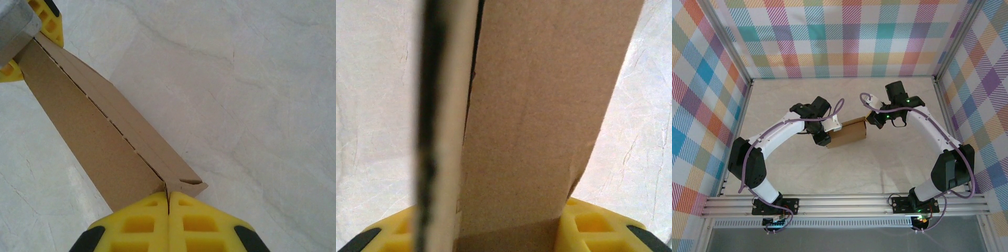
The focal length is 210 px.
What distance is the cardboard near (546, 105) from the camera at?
around 5.8 cm
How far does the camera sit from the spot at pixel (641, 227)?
around 6.2 cm
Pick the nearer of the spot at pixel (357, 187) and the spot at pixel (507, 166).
the spot at pixel (507, 166)
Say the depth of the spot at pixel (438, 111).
around 20.0 cm
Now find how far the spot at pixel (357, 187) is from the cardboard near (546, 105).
around 23.4 cm
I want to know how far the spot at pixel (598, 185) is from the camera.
around 21.5 cm
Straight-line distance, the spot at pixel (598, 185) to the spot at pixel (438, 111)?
around 18.1 cm
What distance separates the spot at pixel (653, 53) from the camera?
around 19.2 cm
